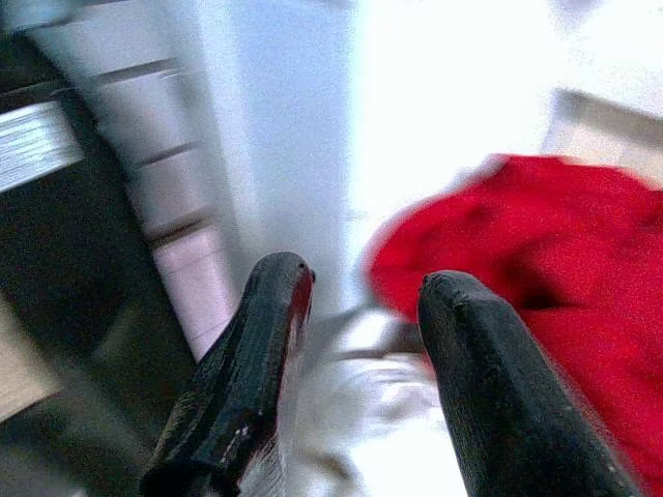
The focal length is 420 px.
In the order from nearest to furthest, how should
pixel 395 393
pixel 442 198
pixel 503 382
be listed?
1. pixel 503 382
2. pixel 395 393
3. pixel 442 198

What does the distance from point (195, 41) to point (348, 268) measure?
0.178 m

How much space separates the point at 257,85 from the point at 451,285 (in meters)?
0.200

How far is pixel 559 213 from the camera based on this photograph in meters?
0.237

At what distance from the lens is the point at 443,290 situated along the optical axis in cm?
8.6

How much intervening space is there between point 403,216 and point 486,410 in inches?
8.13

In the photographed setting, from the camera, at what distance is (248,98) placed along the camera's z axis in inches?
10.26

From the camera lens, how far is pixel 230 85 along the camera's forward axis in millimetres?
269

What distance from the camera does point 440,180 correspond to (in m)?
0.284

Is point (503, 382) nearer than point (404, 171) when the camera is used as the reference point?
Yes

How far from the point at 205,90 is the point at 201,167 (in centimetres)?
7.3

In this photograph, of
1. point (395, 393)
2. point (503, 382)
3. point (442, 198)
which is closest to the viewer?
point (503, 382)

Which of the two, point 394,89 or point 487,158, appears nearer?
point 394,89

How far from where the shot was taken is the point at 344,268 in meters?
0.269

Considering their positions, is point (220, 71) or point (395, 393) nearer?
point (395, 393)

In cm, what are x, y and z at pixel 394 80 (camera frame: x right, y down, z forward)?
(3.2, -8.0, 20.7)

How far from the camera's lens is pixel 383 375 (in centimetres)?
21.7

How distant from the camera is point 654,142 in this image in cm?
29.0

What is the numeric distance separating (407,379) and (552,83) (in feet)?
0.841

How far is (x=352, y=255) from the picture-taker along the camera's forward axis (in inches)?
10.40

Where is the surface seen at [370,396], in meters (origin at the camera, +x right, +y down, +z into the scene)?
(0.020, 0.075, 0.205)

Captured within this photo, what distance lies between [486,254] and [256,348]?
0.668 feet

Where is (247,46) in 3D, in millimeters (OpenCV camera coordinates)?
(-47, -111, 237)
